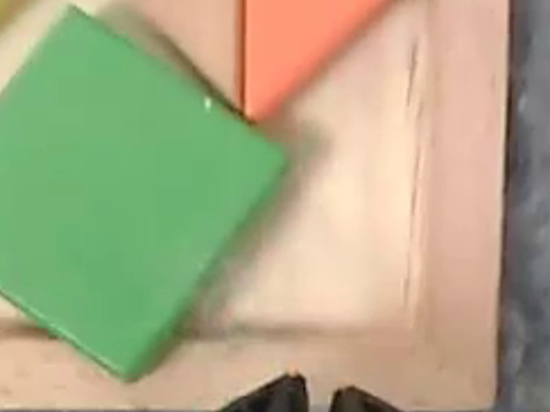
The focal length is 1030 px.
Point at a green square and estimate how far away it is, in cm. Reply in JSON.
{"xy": [98, 189], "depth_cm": 13.5}
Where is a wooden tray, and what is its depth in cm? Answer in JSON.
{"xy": [365, 284], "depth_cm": 14.6}
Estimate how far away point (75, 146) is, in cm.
13.5
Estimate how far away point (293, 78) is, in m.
0.137
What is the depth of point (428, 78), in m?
0.141
